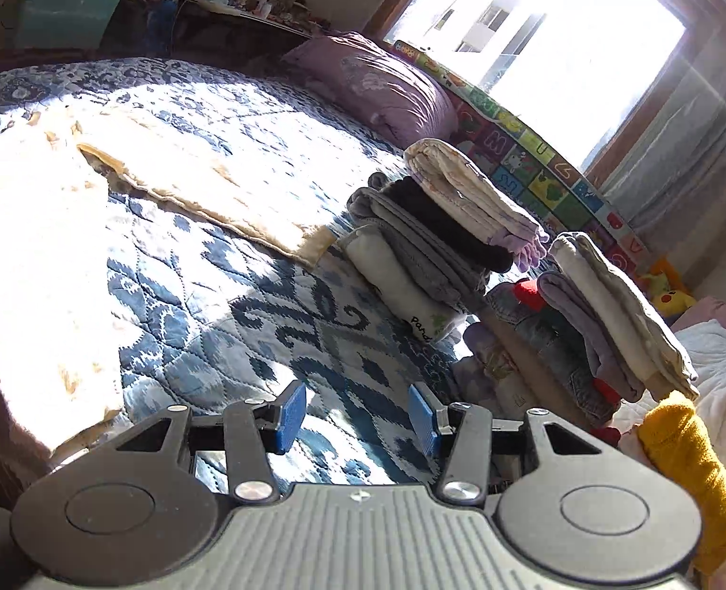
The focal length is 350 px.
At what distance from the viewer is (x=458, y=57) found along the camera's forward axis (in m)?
1.490

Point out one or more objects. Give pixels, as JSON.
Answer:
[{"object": "yellow garment", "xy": [689, 463]}]

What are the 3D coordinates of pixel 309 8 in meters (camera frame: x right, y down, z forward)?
(-0.337, -1.865, 1.724)

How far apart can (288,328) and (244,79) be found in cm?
108.1

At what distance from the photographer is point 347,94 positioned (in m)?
1.232

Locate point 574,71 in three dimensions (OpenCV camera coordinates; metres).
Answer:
(1.032, -1.089, 1.234)

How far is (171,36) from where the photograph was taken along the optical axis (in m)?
1.039

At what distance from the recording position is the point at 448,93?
156.5cm

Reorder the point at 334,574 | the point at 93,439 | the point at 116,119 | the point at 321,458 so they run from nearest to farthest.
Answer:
the point at 334,574
the point at 93,439
the point at 321,458
the point at 116,119

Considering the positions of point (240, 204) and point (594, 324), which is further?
point (240, 204)

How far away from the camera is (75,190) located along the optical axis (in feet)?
0.995

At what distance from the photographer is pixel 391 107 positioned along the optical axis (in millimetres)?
1227

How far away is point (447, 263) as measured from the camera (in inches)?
18.92

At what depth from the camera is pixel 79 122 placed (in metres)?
0.371

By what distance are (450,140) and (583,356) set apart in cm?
161.9

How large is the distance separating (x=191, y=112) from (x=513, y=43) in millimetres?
1663

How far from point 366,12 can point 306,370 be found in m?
2.158

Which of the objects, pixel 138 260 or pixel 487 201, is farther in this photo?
pixel 487 201
